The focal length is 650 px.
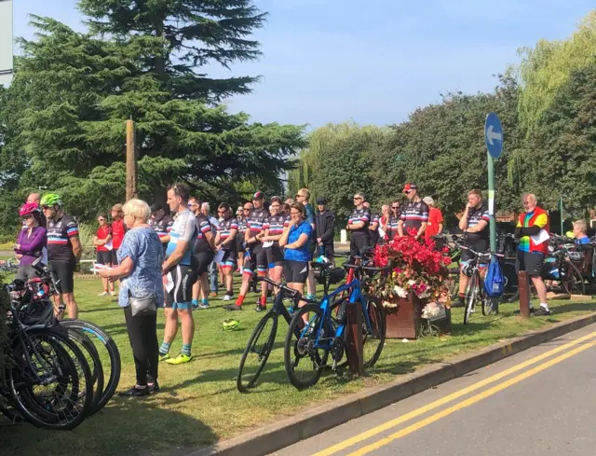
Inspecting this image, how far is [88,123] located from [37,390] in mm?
24543

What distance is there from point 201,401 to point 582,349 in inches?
226

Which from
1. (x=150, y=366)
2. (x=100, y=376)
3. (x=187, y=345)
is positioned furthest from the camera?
(x=187, y=345)

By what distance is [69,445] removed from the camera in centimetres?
448

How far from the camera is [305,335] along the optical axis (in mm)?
6230

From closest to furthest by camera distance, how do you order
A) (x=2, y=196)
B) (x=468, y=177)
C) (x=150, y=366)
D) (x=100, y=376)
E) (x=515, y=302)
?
(x=100, y=376)
(x=150, y=366)
(x=515, y=302)
(x=468, y=177)
(x=2, y=196)

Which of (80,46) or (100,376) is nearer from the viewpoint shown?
(100,376)

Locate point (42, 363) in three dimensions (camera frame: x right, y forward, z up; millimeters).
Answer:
(-1855, 4746, -980)

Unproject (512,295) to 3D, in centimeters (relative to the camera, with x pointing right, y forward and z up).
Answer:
(426, 1298, -133)

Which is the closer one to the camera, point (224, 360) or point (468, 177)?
point (224, 360)

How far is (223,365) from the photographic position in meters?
7.23

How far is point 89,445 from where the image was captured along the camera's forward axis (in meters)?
4.50

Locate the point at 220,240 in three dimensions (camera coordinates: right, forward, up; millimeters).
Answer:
(-1702, 14312, -265)

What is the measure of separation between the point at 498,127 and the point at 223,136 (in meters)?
18.2

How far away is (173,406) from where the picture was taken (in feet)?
18.4

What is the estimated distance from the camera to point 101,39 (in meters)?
29.8

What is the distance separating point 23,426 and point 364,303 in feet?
12.0

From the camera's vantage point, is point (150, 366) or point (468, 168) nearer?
point (150, 366)

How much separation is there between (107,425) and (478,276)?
7125 mm

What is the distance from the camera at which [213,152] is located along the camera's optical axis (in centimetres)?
2856

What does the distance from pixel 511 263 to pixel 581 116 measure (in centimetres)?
2355

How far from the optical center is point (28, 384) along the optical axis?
4.70 meters

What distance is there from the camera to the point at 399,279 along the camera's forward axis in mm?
8578
